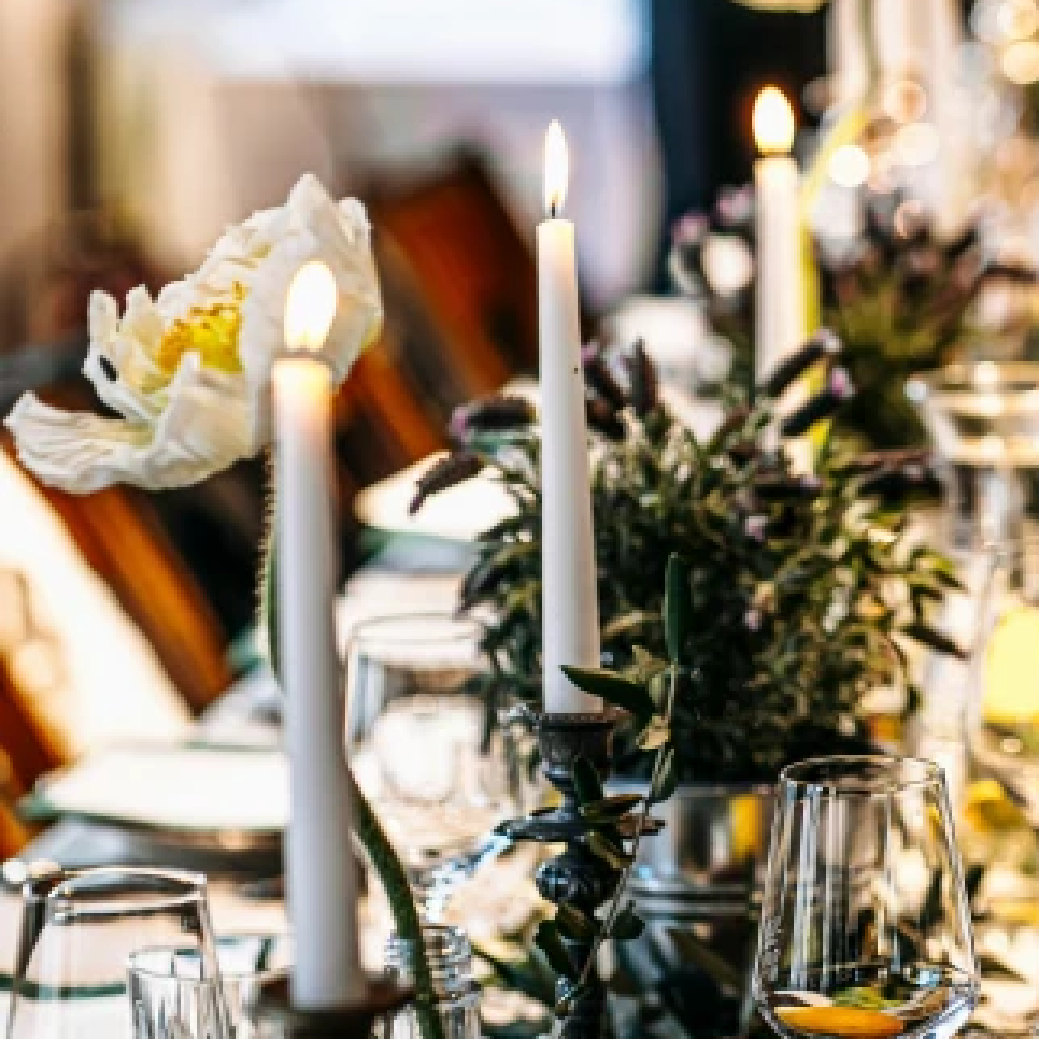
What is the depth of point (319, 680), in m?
1.872
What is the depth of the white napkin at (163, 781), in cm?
297.4
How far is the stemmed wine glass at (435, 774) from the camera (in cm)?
258.9
